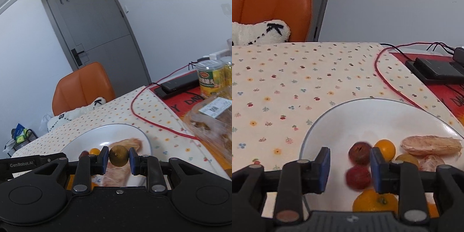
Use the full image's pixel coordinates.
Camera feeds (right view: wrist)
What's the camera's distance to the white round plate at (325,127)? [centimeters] Its depth is about 20.9 cm.
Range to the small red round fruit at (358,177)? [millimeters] Close to 190 mm.
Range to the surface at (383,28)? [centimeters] Roughly 111.5 cm.
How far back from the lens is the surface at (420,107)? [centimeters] It's about 33.0 cm away.
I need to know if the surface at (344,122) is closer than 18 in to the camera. yes
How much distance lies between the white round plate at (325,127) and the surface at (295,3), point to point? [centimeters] 46.9 cm or so.
